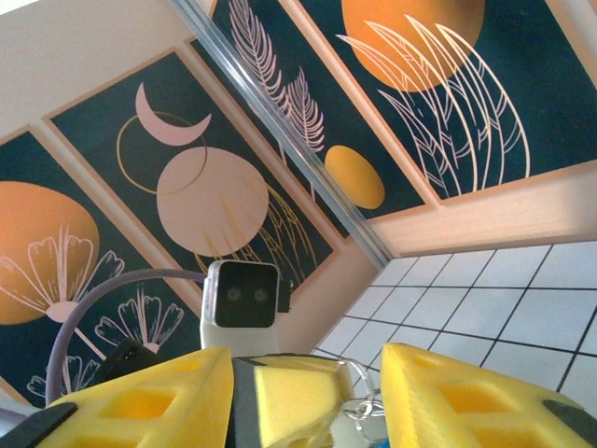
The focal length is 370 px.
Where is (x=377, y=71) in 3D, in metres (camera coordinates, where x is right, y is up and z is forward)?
(0.136, 0.269, 0.631)

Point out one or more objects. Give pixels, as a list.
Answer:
- keys (373, 443)
- keyring (364, 408)

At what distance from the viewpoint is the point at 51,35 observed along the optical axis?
2.420ft

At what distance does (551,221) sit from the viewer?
58.0 centimetres

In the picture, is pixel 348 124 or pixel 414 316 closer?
pixel 414 316

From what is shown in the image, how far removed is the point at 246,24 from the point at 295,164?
0.33 meters

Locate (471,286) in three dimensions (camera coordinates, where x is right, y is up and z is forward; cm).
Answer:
(29.8, -10.0, 63.0)

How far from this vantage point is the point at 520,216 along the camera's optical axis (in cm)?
61.3

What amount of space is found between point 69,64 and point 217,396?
886 mm

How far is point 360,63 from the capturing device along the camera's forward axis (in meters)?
0.64

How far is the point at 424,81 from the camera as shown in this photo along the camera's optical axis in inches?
22.83

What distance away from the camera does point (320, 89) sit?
2.480ft

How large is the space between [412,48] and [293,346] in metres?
0.65

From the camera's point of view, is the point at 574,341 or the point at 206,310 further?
the point at 574,341

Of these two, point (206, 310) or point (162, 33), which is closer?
point (206, 310)

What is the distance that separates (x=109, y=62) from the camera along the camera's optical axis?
0.78m

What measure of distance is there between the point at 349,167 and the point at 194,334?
505 millimetres

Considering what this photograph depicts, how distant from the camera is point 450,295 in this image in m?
0.65
